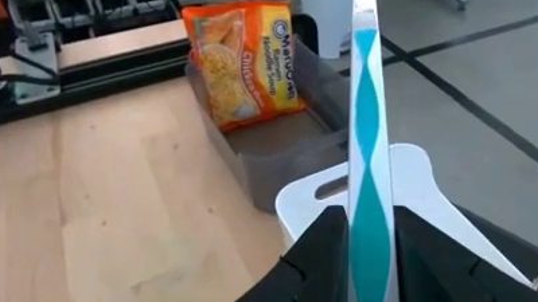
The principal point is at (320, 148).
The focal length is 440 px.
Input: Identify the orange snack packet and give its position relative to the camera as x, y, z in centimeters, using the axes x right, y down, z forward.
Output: (-8.6, -12.3, 46.4)
